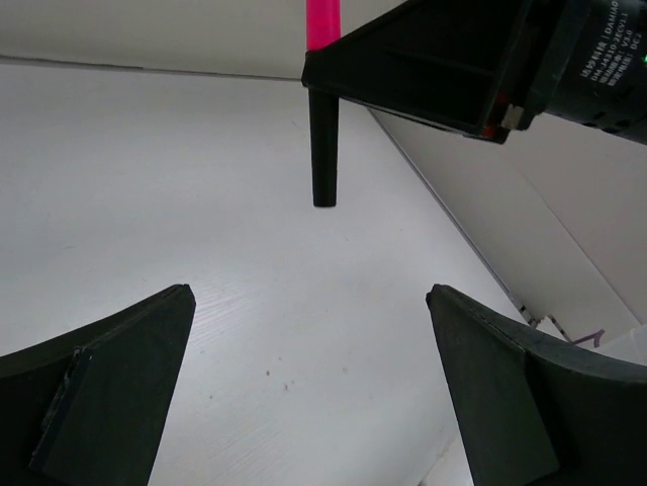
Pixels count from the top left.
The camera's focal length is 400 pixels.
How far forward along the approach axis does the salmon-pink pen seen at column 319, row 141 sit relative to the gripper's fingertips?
74 millimeters ahead.

